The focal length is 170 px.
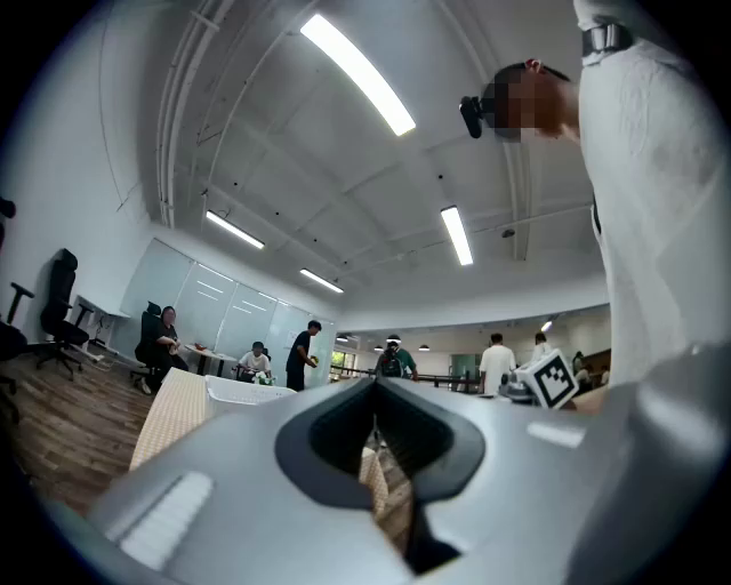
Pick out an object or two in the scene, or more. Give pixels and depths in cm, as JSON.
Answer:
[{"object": "basket", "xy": [246, 392], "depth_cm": 54.0}]

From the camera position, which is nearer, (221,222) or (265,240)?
(221,222)

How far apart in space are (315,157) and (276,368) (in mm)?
4467

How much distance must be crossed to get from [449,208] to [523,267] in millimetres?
2786

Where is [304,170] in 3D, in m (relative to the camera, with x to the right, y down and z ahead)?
(-0.969, -1.836, 2.217)

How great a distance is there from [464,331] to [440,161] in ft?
18.288

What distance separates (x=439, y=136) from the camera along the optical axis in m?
1.643

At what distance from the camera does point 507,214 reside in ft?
7.770

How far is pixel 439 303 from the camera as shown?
154.61 inches

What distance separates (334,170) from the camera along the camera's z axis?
237.7 centimetres

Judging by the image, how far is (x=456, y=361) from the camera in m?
5.703

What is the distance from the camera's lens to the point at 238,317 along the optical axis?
331.1cm

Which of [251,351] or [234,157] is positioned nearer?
[234,157]

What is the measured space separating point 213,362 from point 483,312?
580.1 cm

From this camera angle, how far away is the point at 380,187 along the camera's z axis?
2603mm

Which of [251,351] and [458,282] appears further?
[458,282]

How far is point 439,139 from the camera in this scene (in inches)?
65.84

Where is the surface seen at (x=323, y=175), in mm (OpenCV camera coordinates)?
(-724, -1897, 2456)
